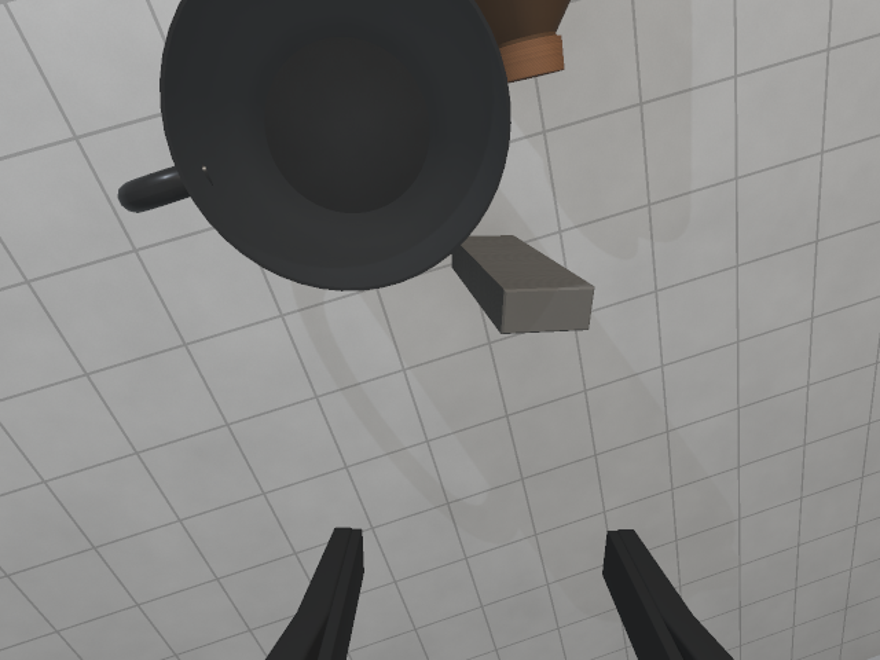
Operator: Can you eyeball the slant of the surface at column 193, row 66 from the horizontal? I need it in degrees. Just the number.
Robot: 89
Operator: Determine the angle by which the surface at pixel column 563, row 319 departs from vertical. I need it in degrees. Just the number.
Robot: 90
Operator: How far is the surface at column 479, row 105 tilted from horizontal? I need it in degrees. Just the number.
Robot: 88
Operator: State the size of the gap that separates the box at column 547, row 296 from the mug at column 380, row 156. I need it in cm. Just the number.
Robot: 2.8
